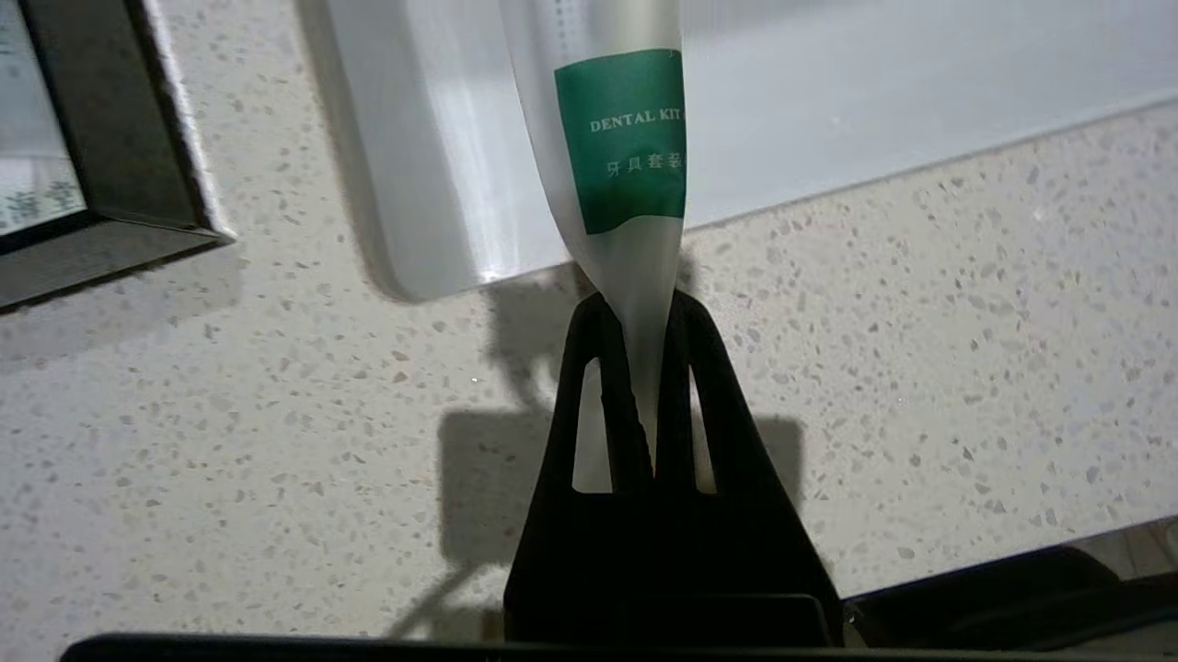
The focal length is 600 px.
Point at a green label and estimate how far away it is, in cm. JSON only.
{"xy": [619, 90], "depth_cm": 10.1}
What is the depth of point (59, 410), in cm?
19.9
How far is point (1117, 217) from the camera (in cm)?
18.9
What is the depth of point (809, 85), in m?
0.33
